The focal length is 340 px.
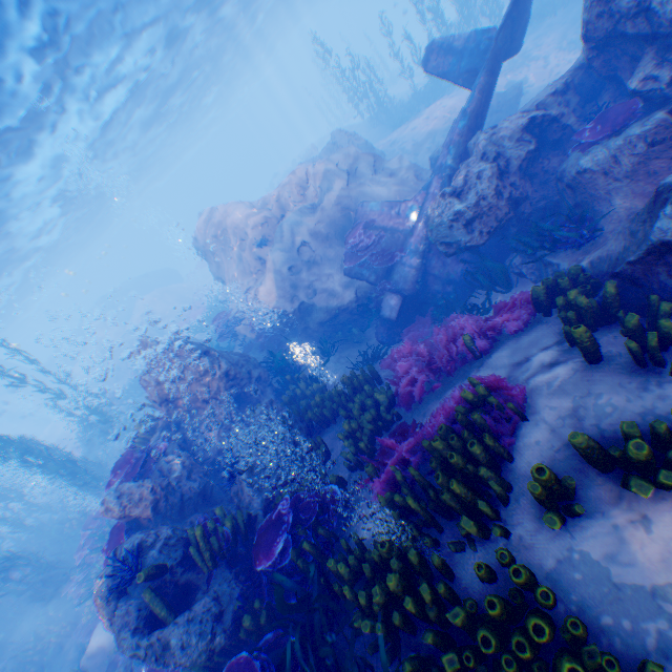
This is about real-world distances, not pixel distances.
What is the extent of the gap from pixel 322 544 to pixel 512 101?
1913cm

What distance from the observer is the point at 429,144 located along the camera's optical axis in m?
18.0

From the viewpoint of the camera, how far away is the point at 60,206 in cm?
2586

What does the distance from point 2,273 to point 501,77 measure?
3785 centimetres

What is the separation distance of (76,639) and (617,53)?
75.1ft

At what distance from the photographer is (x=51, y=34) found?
11500mm

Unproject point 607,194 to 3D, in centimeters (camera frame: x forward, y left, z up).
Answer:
(651, -526, 274)

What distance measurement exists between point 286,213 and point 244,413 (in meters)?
7.60

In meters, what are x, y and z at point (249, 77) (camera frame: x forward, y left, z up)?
(49.50, 12.76, 38.13)

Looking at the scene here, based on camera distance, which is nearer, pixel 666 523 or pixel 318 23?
pixel 666 523

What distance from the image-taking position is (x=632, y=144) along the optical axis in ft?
19.6

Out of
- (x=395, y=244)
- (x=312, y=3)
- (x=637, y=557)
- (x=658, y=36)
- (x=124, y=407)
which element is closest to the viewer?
(x=637, y=557)

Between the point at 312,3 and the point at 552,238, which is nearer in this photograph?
the point at 552,238

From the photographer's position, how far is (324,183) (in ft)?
41.6

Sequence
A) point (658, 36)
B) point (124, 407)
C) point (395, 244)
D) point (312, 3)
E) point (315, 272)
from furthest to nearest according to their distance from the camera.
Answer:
point (312, 3) → point (124, 407) → point (315, 272) → point (395, 244) → point (658, 36)

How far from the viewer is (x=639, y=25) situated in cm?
564

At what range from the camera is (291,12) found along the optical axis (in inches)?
1526

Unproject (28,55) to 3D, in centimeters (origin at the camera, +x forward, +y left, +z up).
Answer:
(1138, 1040, 952)

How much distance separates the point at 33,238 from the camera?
1046 inches

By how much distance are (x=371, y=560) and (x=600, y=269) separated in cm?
541

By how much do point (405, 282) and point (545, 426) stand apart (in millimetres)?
6910

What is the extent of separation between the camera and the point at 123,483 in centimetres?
793

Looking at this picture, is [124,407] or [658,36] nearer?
[658,36]
